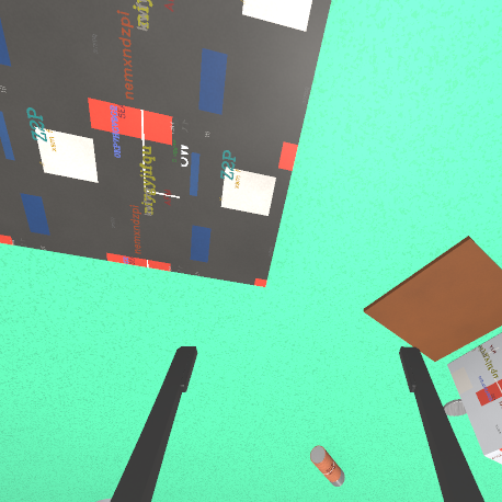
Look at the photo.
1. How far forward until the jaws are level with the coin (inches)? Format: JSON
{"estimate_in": 2.0}
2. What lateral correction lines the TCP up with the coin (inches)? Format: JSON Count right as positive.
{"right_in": 4.6}
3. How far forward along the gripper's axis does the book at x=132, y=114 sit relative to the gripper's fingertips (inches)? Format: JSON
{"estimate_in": 1.7}
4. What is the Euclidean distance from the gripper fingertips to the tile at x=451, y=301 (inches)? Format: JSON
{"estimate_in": 4.0}
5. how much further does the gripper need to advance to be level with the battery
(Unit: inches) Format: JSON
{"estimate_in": 1.5}
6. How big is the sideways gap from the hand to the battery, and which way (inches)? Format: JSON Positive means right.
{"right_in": 0.9}
